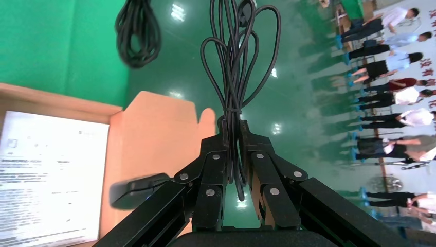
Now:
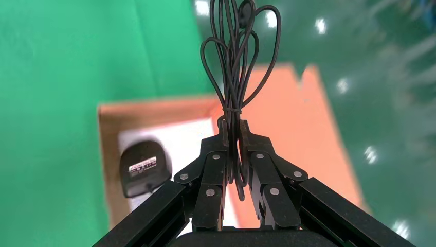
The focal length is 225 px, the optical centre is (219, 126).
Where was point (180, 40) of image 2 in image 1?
[109, 49]
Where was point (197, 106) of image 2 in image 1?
[99, 111]
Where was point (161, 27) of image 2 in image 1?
[94, 32]
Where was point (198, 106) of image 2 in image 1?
[101, 111]
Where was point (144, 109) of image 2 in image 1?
[44, 99]
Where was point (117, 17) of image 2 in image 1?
[51, 9]
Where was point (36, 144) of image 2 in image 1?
out of view
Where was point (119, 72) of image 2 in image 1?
[32, 58]
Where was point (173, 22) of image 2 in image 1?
[107, 32]
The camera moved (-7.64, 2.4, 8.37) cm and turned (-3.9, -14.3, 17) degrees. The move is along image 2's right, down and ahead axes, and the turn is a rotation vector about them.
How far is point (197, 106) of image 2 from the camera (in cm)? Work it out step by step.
In image 1: (99, 111)
Lens distortion: small
Corrected for the turn = (99, 111) rotated by (3.9, 14.3, -17) degrees = (162, 123)
Shift in x = 162 - 197 = -35 px
Pixels from centre = 162 - 219 = -57 px
Depth = (focal length · move right - pixels from centre · move ahead) / shift = (225 · (-7.64) - (-57) · 8.37) / (-35) = (-1719 - (-477.09)) / (-35) = -1241.91 / (-35) = 35.5 cm
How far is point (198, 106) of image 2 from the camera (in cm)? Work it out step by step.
In image 1: (101, 111)
Lens distortion: small
Corrected for the turn = (101, 111) rotated by (3.9, 14.3, -17) degrees = (163, 122)
Shift in x = 163 - 198 = -35 px
Pixels from centre = 163 - 219 = -56 px
Depth = (focal length · move right - pixels from centre · move ahead) / shift = (225 · (-7.64) - (-56) · 8.37) / (-35) = (-1719 - (-468.72)) / (-35) = -1250.28 / (-35) = 35.7 cm
